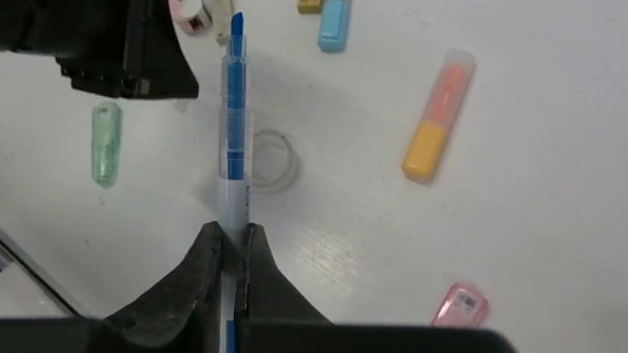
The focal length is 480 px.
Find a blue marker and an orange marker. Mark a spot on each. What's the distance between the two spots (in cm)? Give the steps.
Blue marker: at (335, 20), depth ~ 43.3 cm
Orange marker: at (427, 147), depth ~ 37.2 cm
Difference in the image plane ~ 13.5 cm
Depth difference = 43.3 - 37.2 = 6.1 cm
Total distance = sqrt(difference in the image plane**2 + depth difference**2) = sqrt(13.5**2 + 6.1**2) = 14.8 cm
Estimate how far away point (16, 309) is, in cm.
43.0
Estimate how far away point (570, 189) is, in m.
0.350
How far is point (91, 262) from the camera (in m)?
0.433
